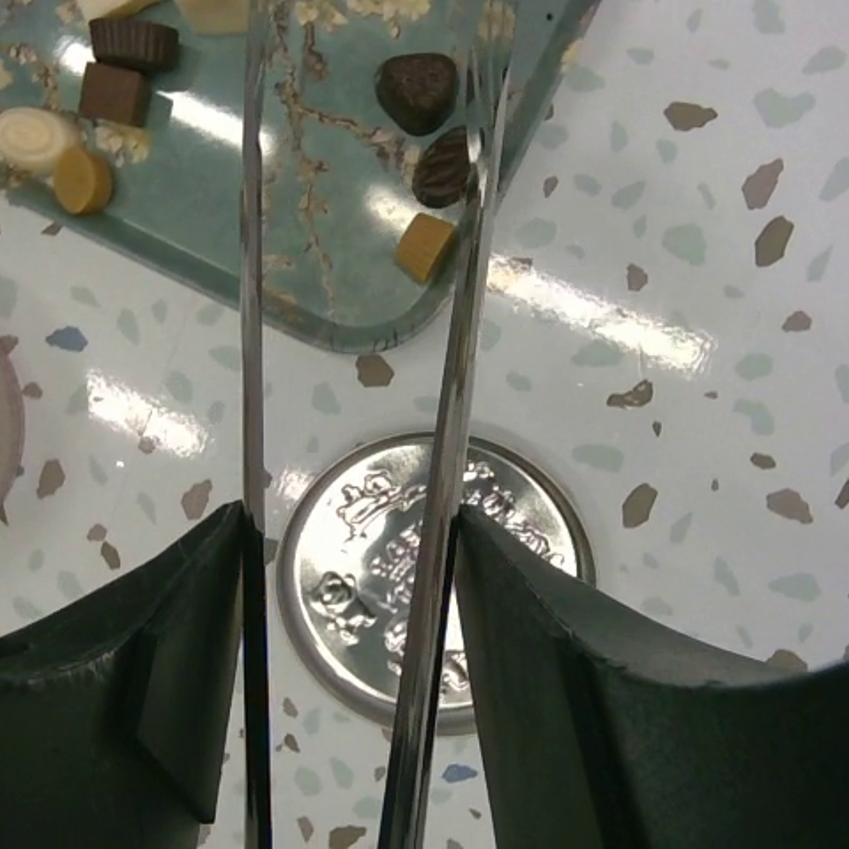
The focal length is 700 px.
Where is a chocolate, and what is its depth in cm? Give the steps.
Position in the image: (416, 84)
Edge pixels: (377, 94), (455, 94)
Size in the image = 455 - 377 = 78 px
Physical size ≈ 3.1 cm
Distance from the camera = focal length * physical size / size in the image = 700 * 3.1 / 78 = 27.8 cm
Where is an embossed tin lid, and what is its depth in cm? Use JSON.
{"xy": [349, 549], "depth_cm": 31.4}
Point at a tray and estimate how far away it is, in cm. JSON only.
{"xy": [340, 204], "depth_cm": 28.9}
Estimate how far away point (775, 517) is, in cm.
29.1
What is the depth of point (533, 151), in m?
0.28
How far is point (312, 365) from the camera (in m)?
0.31
